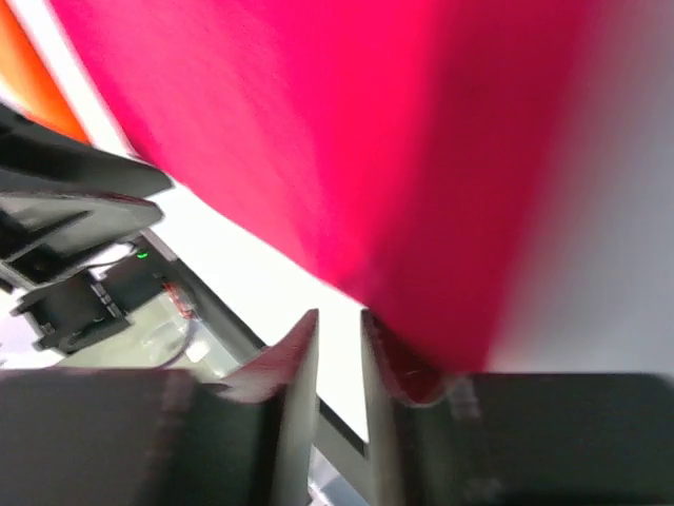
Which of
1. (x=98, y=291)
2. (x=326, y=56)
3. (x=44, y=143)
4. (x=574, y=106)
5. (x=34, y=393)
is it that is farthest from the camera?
(x=98, y=291)

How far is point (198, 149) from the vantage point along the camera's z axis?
18.4cm

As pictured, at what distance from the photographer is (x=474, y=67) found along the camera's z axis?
6.8cm

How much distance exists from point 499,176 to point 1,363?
554mm

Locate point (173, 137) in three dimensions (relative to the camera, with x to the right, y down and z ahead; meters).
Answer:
(-0.082, -0.057, 0.198)

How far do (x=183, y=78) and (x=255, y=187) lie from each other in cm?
4.9

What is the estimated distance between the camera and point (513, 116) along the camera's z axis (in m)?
0.069

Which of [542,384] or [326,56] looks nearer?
[542,384]

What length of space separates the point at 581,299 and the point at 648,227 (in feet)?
0.076

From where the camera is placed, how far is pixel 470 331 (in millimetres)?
112

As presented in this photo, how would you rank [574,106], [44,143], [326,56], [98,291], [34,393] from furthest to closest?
1. [98,291]
2. [44,143]
3. [326,56]
4. [574,106]
5. [34,393]

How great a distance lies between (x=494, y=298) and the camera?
0.327 ft

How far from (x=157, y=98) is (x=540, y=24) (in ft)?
0.563

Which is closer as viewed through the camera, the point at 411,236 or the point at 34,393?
the point at 34,393

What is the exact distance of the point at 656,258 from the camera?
0.067 meters

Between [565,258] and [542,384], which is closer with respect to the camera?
[542,384]

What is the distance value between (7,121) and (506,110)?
0.798ft

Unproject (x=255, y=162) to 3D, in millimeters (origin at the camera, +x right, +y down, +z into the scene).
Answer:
(-32, -34, 153)

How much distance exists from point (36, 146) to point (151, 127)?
5.5 centimetres

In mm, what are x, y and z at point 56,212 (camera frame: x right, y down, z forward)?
(-152, -23, 217)

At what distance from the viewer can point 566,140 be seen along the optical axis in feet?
0.214

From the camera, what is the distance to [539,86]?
0.063 meters

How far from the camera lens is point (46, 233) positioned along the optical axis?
21.7 cm
